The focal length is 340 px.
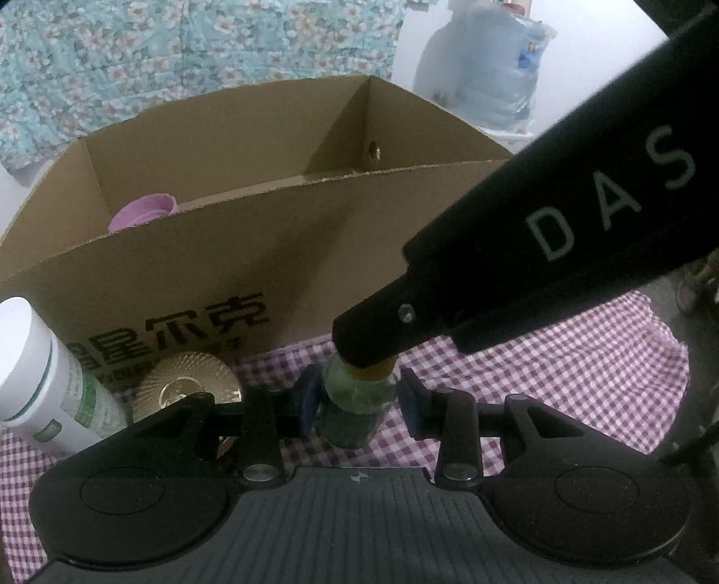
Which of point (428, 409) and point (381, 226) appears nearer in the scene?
point (428, 409)

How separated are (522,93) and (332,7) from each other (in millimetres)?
602

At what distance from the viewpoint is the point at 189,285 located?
0.140 m

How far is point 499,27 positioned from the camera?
67.0cm

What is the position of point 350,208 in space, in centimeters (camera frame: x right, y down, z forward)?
(-0.5, -3.9, 14.5)

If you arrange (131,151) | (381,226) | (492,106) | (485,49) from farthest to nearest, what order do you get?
(492,106)
(485,49)
(131,151)
(381,226)

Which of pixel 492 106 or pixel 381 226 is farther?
pixel 492 106

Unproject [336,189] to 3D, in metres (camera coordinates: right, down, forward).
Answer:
(-0.010, -0.044, 0.133)

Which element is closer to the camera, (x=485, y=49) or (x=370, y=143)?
(x=370, y=143)

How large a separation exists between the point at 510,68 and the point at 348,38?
1.547 ft

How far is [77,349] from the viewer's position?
13.3cm

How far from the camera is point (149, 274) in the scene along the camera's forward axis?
0.124 metres

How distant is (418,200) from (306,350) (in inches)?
4.68

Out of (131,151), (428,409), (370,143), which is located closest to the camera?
(428,409)

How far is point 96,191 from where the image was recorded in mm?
241

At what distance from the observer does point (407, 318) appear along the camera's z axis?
0.299 feet

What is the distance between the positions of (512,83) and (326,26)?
0.554 meters

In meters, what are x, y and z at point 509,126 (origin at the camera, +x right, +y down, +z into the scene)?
(0.465, -0.537, 0.896)

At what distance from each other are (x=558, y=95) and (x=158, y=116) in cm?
155.4

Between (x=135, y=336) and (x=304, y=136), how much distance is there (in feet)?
0.846

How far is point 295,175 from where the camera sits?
34.6 centimetres

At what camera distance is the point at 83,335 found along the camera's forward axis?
0.423 ft

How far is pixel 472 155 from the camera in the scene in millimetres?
202
